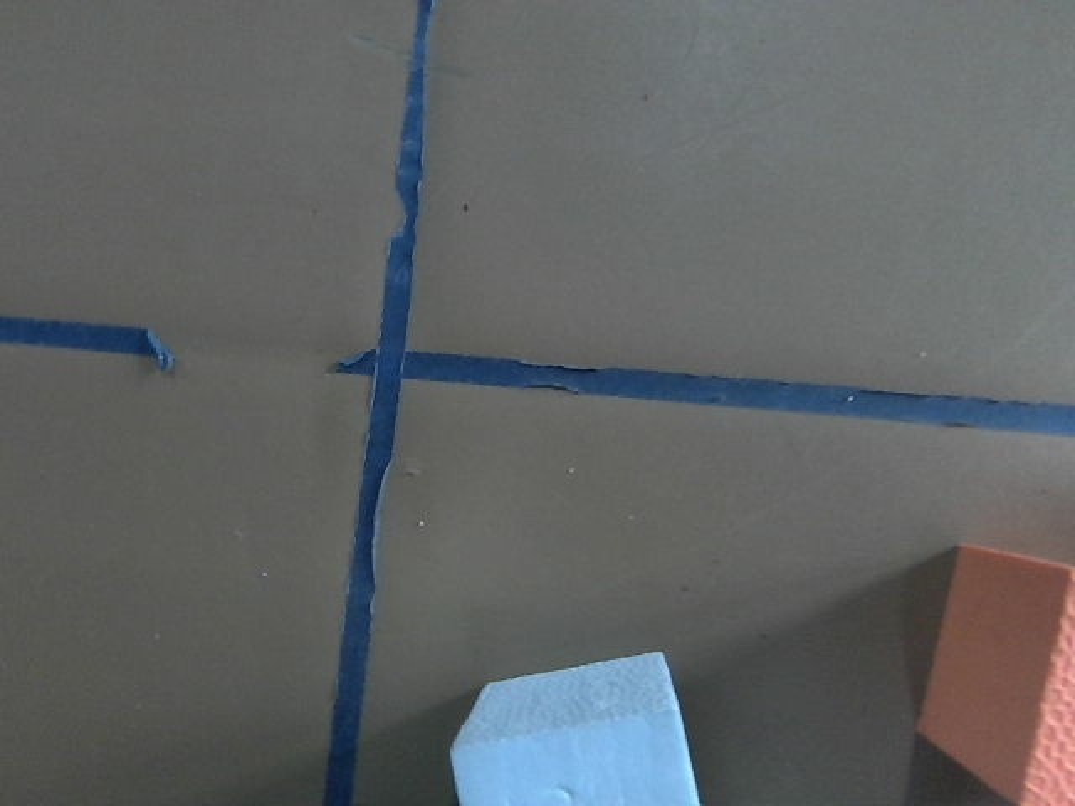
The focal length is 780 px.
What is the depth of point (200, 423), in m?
0.27
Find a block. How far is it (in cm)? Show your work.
Location: (592, 734)
Edges: (461, 729), (682, 729)
Size in the image = 682 - 461 = 221 px
Physical size ≈ 6.1 cm
Distance from the camera = focal length · physical size / size in the image = 780 · 6.1 / 221 = 21.5 cm
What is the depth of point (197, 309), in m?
0.28
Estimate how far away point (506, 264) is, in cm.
26.9
